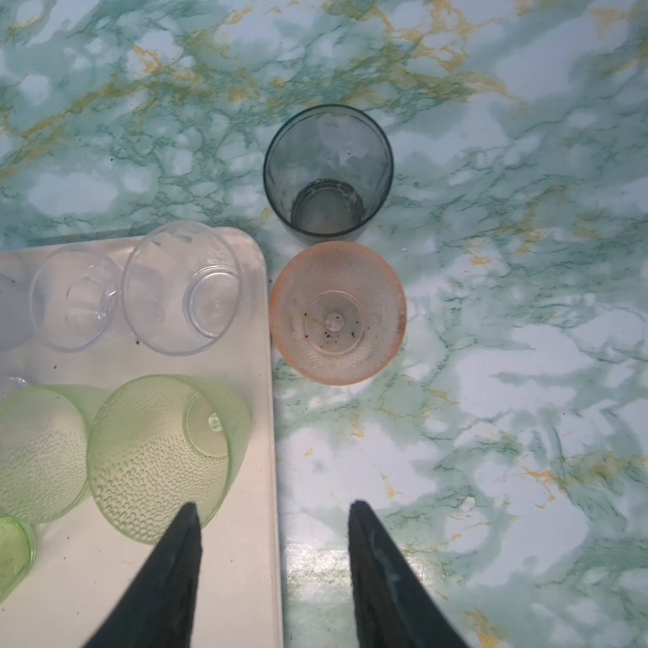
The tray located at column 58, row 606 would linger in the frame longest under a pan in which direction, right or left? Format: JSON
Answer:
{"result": "left"}
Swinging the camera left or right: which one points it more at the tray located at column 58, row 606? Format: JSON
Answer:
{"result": "left"}
